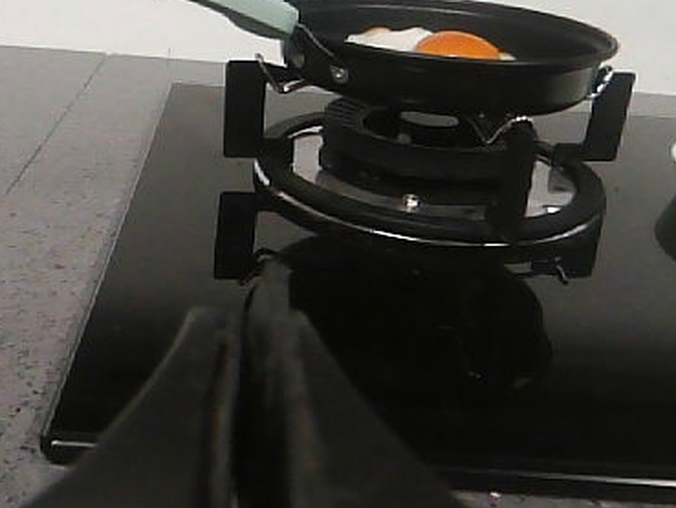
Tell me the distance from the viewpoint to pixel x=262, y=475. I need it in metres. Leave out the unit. 0.096
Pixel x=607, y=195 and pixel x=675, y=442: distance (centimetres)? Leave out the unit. 22.9
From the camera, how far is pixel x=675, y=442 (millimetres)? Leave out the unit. 291
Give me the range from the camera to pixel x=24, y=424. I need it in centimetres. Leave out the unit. 26.4
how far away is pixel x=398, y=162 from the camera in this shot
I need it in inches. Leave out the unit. 16.6
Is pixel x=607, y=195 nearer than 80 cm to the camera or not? Yes
